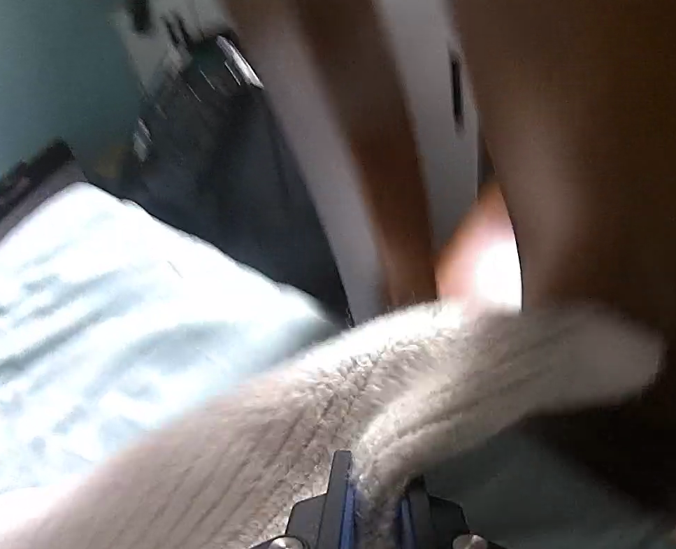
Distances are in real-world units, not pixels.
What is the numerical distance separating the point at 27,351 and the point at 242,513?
351 mm

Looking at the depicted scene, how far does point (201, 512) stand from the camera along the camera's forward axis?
127mm

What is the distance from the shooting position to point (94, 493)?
0.472ft

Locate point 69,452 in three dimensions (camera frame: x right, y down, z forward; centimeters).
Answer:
(-19.8, 11.6, 24.7)

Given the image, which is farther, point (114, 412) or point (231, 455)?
point (114, 412)

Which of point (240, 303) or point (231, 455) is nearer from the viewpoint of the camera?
point (231, 455)

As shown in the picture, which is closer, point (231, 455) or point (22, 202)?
point (231, 455)

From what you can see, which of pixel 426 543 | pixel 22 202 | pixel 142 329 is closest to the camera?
pixel 426 543

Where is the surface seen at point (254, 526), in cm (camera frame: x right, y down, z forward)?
(-3.0, 8.3, 12.4)

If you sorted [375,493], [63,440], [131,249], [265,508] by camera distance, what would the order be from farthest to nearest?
[131,249], [63,440], [265,508], [375,493]

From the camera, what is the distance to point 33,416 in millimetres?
280

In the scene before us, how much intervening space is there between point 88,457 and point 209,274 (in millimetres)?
170

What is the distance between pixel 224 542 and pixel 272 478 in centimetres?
3.2

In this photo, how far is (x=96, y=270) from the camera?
0.39 m

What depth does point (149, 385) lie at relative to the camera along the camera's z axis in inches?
10.84

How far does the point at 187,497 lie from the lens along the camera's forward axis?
13.1cm

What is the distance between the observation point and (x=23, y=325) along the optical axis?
370 millimetres

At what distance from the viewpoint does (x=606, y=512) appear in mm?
156

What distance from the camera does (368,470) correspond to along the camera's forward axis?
3.81 inches

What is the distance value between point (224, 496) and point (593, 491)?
0.17 m

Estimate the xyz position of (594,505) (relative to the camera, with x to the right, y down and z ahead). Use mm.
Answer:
(127, 109, 161)

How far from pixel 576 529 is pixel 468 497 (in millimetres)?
59

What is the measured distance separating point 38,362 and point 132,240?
0.507 ft
